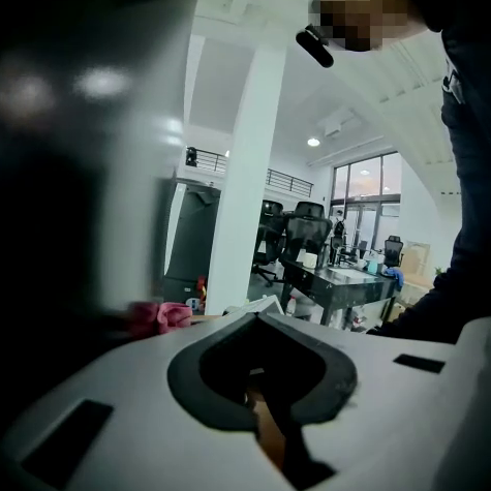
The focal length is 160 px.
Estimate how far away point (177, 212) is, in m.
1.16
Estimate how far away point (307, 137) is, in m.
5.78
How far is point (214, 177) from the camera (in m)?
6.26
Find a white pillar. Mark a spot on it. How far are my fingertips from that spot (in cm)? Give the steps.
Where the fingertips would meet: at (265, 307), depth ≈ 11.0 cm
White pillar: at (237, 223), depth ≈ 84.4 cm
Forward = object depth − fingertip depth = 84.4 − 11.0 = 73.4 cm
Right of the fingertips ≈ -10.3 cm
Down from the fingertips ≈ -12.0 cm
Distance = √(forward² + right² + down²) = √(73.4² + (-10.3)² + (-12.0)²) = 75.1 cm
